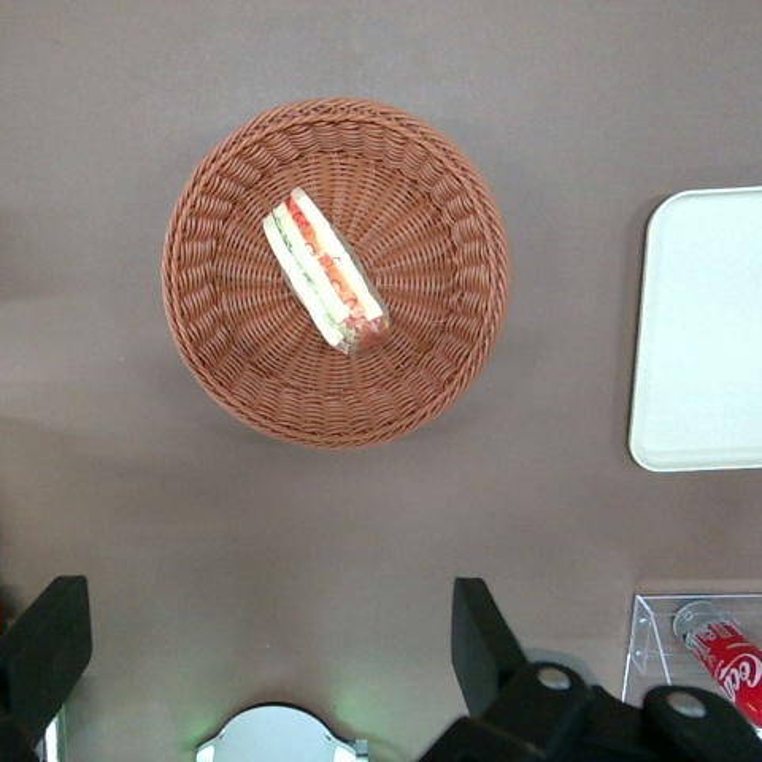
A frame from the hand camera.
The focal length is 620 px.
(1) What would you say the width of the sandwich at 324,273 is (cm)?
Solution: Roughly 5.0 centimeters.
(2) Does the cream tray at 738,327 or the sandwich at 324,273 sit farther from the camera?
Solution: My answer is the cream tray.
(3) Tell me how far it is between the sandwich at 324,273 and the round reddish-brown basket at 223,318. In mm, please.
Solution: I get 140 millimeters.
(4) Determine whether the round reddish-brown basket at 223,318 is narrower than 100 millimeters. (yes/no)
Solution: No
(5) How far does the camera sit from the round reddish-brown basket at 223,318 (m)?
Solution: It's roughly 0.575 meters from the lens.
